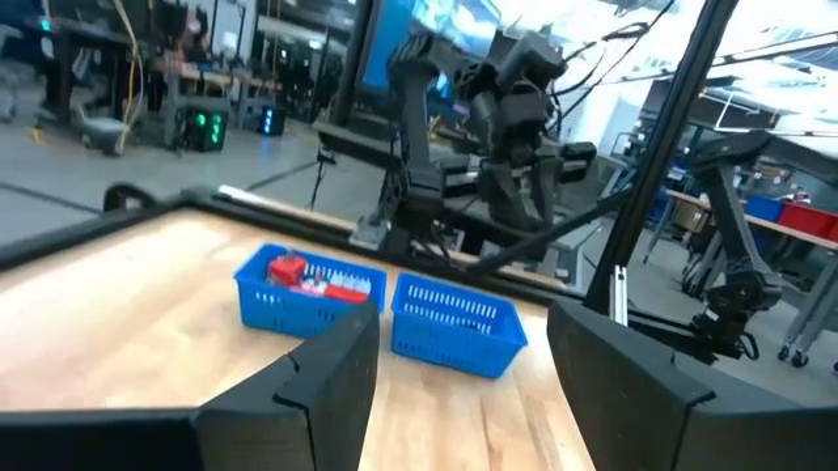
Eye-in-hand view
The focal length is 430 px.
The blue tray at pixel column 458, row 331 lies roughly 33 centimetres from the fingertips.
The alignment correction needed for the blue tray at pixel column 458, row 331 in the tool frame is 3 centimetres to the right and 18 centimetres down.
